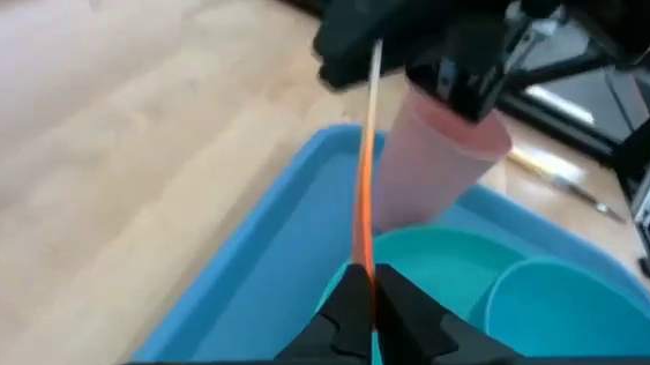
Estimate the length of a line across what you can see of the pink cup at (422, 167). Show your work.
True size ≈ 6.9 cm
Opposite edges: (382, 155), (475, 183)
Size in the image = √((475 - 382)² + (183 - 155)²) = 97 px
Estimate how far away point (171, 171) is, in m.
0.288
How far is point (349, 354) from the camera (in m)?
0.060
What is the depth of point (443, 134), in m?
0.291
